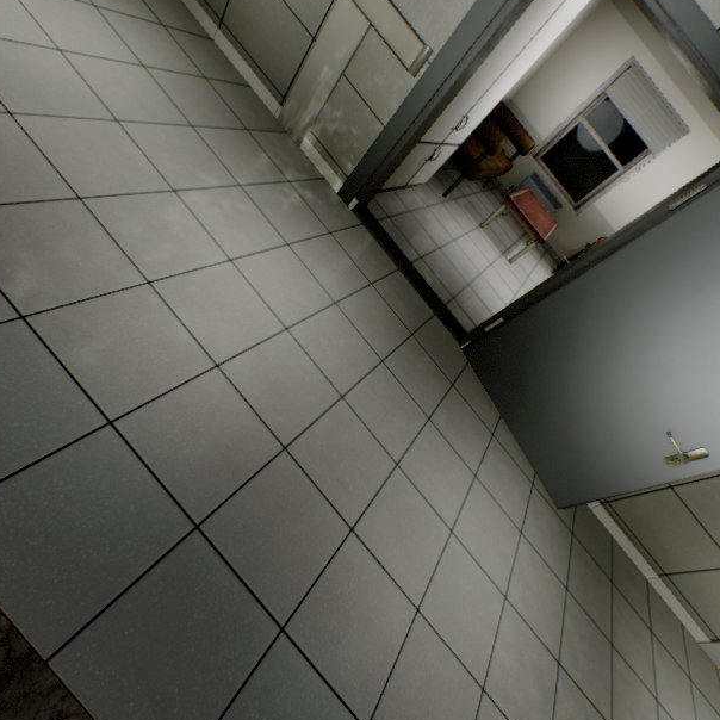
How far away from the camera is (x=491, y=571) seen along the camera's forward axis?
7.28 feet

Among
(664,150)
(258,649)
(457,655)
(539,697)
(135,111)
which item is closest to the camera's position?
(258,649)

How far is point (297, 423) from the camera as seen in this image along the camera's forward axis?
1.92 metres

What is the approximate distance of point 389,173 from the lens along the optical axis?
10.4ft

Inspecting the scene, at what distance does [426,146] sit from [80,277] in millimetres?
3022

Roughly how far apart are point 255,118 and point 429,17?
146cm

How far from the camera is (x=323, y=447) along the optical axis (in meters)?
1.94

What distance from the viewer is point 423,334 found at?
3050 millimetres

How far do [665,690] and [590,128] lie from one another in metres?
7.25

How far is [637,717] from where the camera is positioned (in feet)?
7.74

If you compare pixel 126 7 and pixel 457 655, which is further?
pixel 126 7

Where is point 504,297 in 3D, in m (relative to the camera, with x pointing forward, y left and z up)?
(4.58, -1.75, 0.75)

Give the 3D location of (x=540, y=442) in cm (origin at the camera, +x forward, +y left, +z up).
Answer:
(292, -140, -64)

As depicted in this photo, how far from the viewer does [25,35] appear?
2.09 meters

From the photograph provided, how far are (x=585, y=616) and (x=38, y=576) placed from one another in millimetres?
3060

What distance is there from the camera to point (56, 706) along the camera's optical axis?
102 cm

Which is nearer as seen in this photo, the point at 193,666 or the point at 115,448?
the point at 193,666

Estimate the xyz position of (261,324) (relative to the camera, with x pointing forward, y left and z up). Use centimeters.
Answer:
(209, 53, 19)

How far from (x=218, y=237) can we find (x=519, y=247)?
5.23m

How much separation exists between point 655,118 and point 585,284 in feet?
17.2

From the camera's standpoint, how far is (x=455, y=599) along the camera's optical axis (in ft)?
6.46

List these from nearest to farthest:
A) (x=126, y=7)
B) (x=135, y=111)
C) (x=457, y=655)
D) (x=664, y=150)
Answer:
(x=457, y=655) < (x=135, y=111) < (x=126, y=7) < (x=664, y=150)

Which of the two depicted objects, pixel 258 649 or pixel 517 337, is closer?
pixel 258 649
